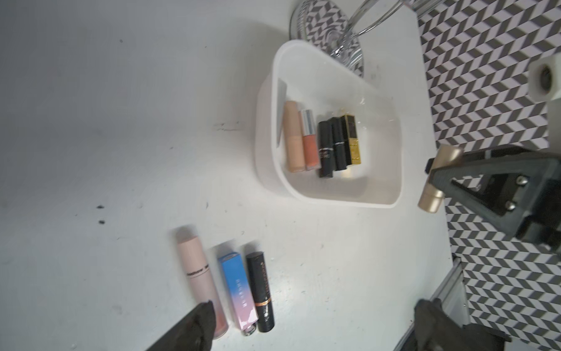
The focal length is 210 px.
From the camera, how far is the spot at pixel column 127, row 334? I'd say 7.1 in.
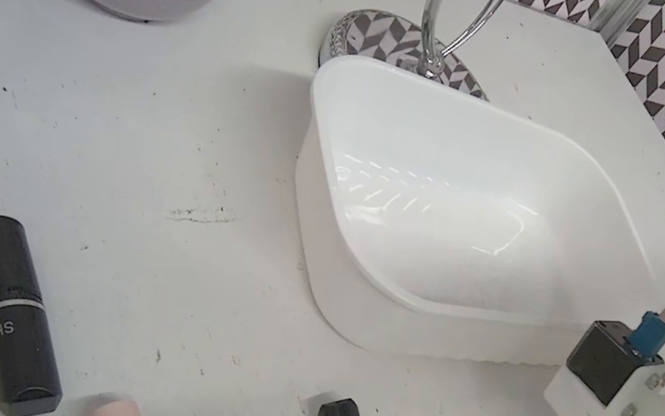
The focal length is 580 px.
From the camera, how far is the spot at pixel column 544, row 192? I'd say 17.7 in.
